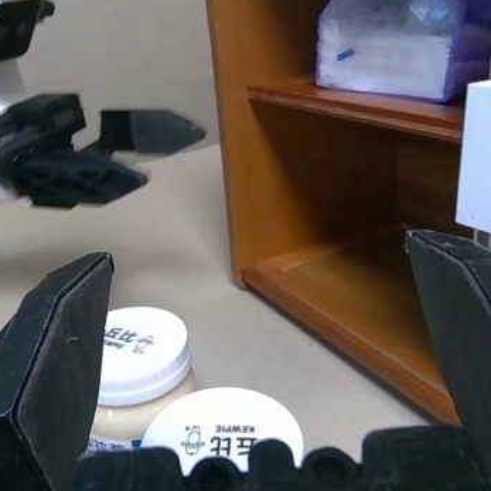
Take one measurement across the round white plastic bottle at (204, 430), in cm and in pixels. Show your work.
Actual size ≈ 5.1 cm
Endpoints: (145, 434), (298, 426)
Size in the image = sqrt((298 - 145)^2 + (434 - 426)^2) = 153 px
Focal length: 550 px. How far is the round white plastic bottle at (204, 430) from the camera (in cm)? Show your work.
Distance from the camera = focal length * actual size / size in the image = 550 * 5.1 / 153 = 18.3 cm
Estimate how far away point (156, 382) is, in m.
0.223
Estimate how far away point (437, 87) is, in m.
0.292
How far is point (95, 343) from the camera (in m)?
0.098
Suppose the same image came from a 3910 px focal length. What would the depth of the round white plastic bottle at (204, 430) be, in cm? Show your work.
Distance from the camera = focal length * actual size / size in the image = 3910 * 5.1 / 153 = 130.3 cm
